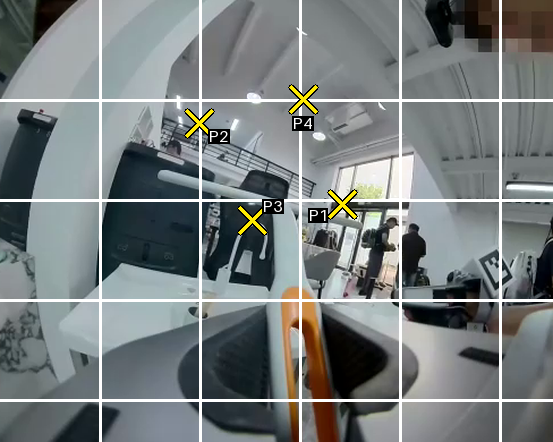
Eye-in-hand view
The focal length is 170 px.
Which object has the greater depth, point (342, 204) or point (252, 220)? Point (342, 204)
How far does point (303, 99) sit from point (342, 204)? Approximately 3.93 m
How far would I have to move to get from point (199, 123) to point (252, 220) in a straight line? Approximately 5.71 m
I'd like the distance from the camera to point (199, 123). Approximately 5.07 m
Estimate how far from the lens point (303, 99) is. Approximately 4.83 m
